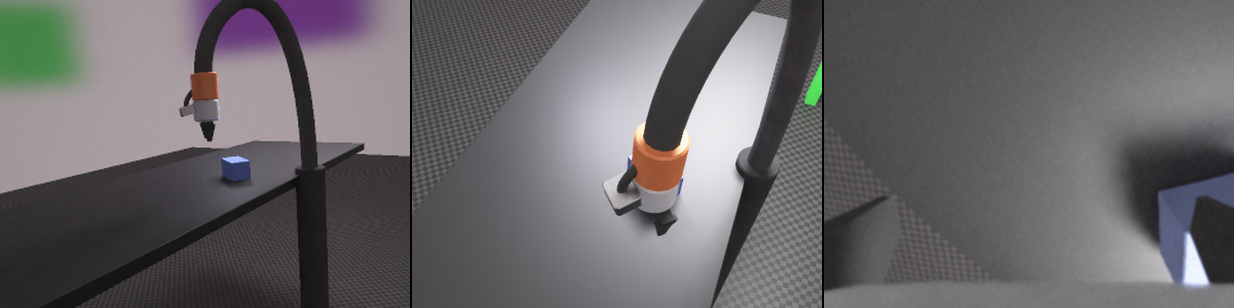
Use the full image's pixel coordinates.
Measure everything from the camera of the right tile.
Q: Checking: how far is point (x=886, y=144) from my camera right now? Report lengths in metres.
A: ~0.238 metres.
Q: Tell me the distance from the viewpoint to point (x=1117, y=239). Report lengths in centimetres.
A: ~25.8 centimetres.
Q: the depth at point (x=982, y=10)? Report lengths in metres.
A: ~0.200 metres.
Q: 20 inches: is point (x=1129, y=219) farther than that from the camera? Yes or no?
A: No.
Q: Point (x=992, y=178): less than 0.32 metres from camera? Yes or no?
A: Yes.
